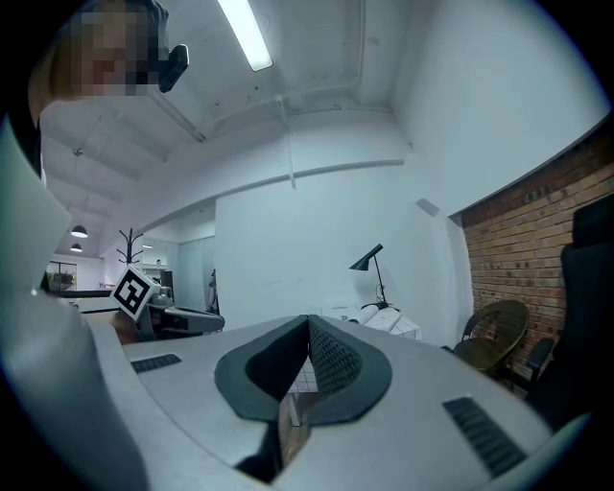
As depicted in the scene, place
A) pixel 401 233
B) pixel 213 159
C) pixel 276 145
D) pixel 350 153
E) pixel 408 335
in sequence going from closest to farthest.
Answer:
1. pixel 408 335
2. pixel 401 233
3. pixel 350 153
4. pixel 276 145
5. pixel 213 159

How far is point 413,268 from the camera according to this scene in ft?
3.916

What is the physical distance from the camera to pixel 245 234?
59.52 inches

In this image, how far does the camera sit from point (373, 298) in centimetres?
121.0

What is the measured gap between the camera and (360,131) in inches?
56.66

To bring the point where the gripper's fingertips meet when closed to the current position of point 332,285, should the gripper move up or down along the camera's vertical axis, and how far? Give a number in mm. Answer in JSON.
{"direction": "down", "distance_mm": 326}

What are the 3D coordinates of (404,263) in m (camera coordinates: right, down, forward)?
(0.904, 0.181, 1.216)

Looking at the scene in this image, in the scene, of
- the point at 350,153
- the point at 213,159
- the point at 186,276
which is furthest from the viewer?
the point at 186,276

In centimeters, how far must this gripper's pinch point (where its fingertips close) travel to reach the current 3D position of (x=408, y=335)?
81.3

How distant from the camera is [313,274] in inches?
52.58

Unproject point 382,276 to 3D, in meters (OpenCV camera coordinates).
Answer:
(0.679, 0.300, 1.232)

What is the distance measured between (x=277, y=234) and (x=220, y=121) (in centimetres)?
211.6

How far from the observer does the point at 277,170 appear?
4.976ft

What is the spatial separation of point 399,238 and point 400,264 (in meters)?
0.248

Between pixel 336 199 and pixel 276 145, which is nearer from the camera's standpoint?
pixel 336 199

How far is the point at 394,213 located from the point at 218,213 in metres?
2.012

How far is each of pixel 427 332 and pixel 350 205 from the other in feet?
4.896

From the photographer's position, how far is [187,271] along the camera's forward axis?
376.0cm

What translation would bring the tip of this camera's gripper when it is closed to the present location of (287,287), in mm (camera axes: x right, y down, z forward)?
(-195, 363, 1247)

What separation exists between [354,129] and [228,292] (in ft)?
7.908

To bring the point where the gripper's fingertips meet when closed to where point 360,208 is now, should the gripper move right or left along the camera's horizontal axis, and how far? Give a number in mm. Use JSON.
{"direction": "right", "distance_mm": 519}

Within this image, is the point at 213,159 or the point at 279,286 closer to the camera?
the point at 279,286

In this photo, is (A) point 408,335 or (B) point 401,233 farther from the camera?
(B) point 401,233

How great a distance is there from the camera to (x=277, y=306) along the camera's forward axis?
4.374 ft

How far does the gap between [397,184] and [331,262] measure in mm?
1091

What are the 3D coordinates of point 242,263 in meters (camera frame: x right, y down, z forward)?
(-0.708, 0.206, 1.467)

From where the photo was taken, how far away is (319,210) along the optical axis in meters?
1.423
